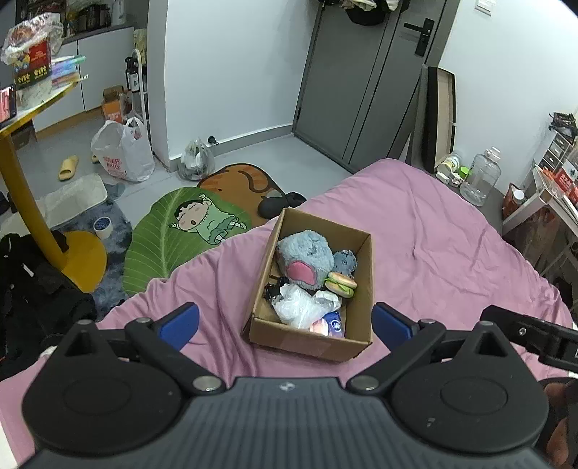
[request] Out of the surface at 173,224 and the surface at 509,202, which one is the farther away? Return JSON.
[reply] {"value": "surface at 173,224"}
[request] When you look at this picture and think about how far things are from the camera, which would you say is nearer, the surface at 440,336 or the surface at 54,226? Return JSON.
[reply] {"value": "surface at 440,336"}
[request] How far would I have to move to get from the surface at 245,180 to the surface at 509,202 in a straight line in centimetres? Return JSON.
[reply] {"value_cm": 122.0}
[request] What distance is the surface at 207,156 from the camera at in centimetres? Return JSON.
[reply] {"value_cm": 124.1}
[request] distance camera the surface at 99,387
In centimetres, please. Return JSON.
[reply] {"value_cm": 4.8}
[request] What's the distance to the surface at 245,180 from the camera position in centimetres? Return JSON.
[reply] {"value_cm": 133.8}
